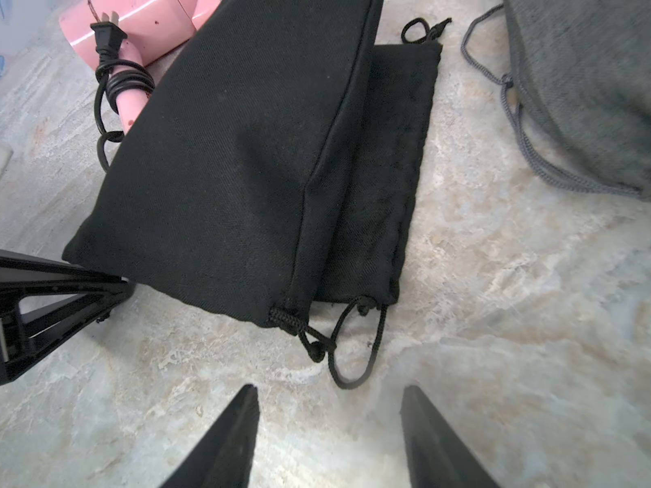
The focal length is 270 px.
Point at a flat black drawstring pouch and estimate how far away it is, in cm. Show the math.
Position in the image: (234, 168)
Edges: (151, 93), (412, 212)
Size in the image = sqrt((412 - 151)^2 + (212 - 93)^2) = 287 px
True size: about 20.0 cm
Depth = focal length * true size / size in the image = 270 * 20.0 / 287 = 18.8 cm
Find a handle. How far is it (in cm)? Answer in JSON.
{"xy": [128, 100], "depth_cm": 26.6}
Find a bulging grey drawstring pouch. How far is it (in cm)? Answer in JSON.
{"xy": [635, 105], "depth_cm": 14.2}
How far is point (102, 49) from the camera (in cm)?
26.8
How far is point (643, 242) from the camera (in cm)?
16.9
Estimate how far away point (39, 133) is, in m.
0.386
